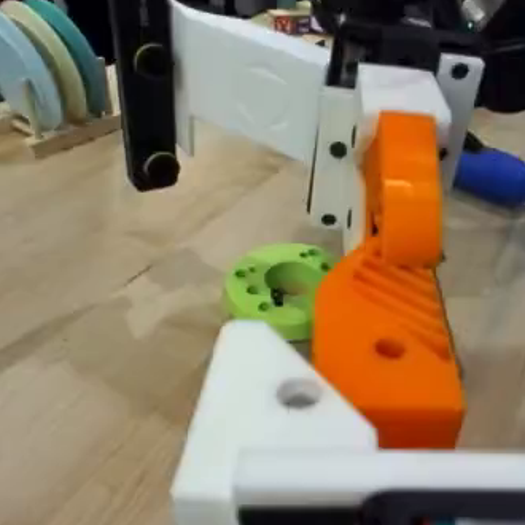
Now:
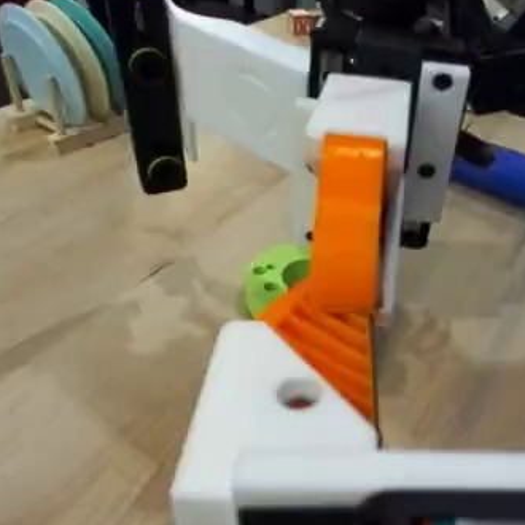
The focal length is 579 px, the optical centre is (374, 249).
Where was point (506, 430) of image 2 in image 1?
[493, 429]
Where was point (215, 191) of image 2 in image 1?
[196, 194]
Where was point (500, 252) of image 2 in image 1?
[484, 250]
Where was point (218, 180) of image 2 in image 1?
[200, 183]
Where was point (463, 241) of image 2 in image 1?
[447, 240]
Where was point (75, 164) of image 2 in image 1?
[52, 168]
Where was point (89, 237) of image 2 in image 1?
[68, 242]
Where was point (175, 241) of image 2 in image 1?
[156, 244]
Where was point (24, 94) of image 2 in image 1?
out of view
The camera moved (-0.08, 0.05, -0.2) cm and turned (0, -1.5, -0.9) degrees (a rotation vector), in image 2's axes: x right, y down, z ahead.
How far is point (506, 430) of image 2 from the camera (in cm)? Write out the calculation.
Same point in image 1: (493, 429)
Lens distortion: small
Corrected for the turn = (493, 429) rotated by (0, 1.5, 0.9) degrees = (506, 432)
Disparity in y = 432 - 430 = 2 px, too small to triangulate
Depth by eye ≈ 34.6 cm
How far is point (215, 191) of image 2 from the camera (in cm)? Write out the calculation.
Same point in image 1: (196, 194)
Lens distortion: small
Corrected for the turn = (196, 194) rotated by (0, 1.5, 0.9) degrees = (213, 192)
Disparity in x = 213 - 215 = -2 px, too small to triangulate
Depth by eye ≈ 52.1 cm
